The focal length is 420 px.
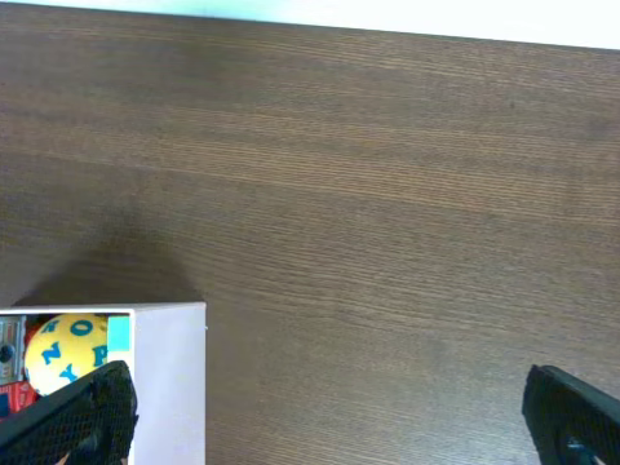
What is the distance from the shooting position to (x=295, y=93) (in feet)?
1.21

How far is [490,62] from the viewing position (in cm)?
34.4

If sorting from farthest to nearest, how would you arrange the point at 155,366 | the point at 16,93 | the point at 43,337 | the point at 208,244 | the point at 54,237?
the point at 16,93, the point at 54,237, the point at 208,244, the point at 43,337, the point at 155,366

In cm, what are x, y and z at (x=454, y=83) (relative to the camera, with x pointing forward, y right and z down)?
(34.7, 12.2, -12.6)

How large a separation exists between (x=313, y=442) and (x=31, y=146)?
36.7cm

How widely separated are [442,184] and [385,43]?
135 mm

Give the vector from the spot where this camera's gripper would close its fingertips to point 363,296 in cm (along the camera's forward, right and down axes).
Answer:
(24.1, 3.8, 1.7)

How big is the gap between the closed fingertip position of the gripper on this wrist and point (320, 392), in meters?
0.26

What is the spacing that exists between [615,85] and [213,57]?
345 mm

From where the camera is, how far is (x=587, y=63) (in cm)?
33.1

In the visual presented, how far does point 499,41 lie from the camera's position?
0.35 m

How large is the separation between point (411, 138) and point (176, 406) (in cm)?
27.1

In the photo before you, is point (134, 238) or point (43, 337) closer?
point (43, 337)

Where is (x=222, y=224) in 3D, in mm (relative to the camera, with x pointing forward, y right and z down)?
(364, -74, -7)

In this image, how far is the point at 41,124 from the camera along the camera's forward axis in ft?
1.33

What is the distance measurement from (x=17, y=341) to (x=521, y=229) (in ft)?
1.29

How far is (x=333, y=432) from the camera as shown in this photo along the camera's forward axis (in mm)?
327

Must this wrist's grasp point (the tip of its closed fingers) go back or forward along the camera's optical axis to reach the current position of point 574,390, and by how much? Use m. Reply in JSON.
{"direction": "back", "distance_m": 0.019}

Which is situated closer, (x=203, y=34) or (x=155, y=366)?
(x=155, y=366)

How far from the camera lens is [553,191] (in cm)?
32.2

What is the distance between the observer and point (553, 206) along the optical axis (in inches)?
12.63

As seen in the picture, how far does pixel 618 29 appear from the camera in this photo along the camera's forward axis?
306 mm

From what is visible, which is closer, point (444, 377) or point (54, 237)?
point (444, 377)

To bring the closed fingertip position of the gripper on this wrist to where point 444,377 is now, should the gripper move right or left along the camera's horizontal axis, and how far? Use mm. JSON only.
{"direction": "right", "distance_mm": 99}

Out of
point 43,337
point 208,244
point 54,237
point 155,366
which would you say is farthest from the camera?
point 54,237

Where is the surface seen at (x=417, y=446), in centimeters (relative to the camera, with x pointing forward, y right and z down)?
(31.5, 8.3, 16.4)

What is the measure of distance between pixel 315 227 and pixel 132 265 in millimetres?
164
